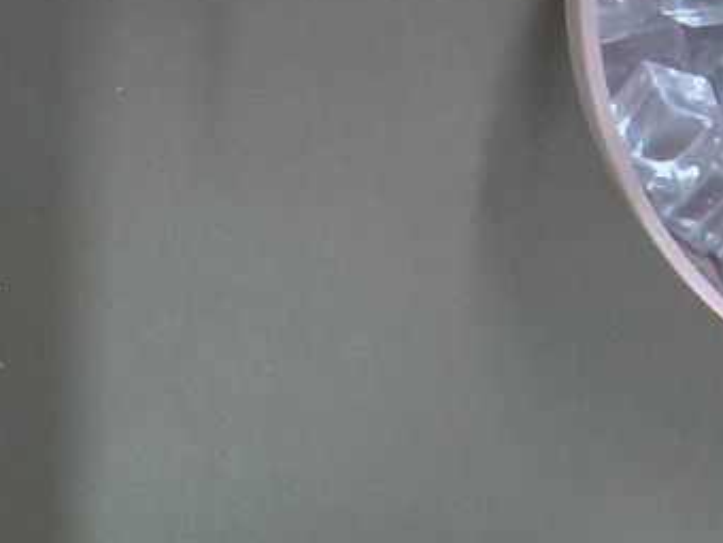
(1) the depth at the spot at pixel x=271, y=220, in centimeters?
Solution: It's 30.9 centimeters away.
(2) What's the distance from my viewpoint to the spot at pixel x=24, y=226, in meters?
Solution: About 0.303 meters.
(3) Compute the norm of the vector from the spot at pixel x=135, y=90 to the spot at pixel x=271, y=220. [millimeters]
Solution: Best guess: 58 millimeters.
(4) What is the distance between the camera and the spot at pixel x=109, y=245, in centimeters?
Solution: The depth is 30.6 centimeters.
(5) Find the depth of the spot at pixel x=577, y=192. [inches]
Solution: Approximately 12.4 inches.
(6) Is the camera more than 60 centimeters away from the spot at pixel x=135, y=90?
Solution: No
